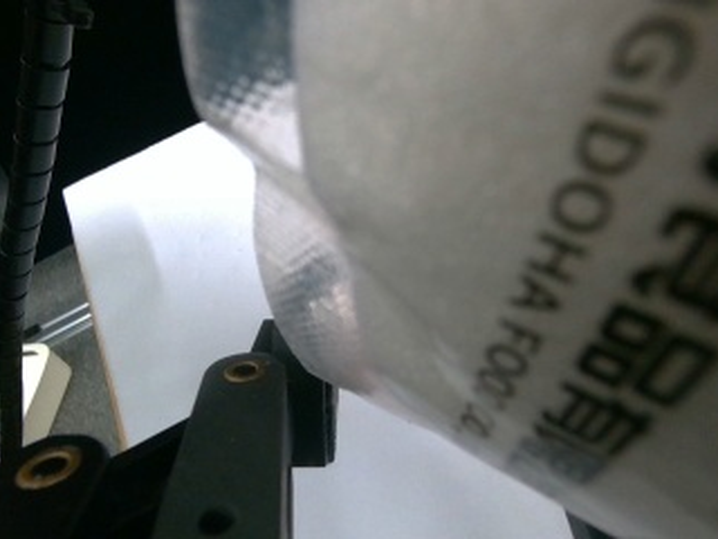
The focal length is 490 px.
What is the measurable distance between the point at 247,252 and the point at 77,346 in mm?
1101

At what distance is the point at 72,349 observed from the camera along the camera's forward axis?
1.17m

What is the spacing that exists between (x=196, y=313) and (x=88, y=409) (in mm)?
988

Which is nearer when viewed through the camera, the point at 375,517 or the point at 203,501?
the point at 203,501

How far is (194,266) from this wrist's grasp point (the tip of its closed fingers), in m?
0.20

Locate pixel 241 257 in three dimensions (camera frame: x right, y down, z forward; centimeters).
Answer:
(-6.8, -0.7, 28.3)

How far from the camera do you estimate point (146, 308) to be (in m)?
0.27

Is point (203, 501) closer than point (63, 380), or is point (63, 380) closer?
point (203, 501)

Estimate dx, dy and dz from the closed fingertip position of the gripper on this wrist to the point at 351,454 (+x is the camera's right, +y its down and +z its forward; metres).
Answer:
(-0.013, 0.067, 0.086)

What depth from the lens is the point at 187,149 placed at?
364 millimetres

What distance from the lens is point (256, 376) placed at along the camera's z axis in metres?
0.08

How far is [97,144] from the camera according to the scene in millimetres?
817

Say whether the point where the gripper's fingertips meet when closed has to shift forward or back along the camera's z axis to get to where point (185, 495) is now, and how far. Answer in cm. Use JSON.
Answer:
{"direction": "back", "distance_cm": 5.5}

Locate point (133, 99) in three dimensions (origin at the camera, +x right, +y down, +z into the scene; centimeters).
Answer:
(-37.3, -28.1, 80.7)

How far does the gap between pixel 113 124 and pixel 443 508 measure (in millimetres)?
838

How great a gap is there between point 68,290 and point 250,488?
1.44m

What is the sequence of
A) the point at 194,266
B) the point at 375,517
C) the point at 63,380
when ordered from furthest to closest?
1. the point at 63,380
2. the point at 194,266
3. the point at 375,517

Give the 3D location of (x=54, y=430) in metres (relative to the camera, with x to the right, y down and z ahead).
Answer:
(-0.657, 0.347, 1.051)

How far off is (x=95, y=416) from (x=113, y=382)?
95.6 centimetres

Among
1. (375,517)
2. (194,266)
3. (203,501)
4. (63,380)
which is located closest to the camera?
(203,501)

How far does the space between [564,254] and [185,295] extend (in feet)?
0.84

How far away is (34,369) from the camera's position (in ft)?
3.48

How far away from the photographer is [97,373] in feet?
3.67

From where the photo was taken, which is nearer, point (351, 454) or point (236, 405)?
point (236, 405)

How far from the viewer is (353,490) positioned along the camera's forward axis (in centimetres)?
19.0

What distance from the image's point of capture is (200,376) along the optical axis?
238 millimetres
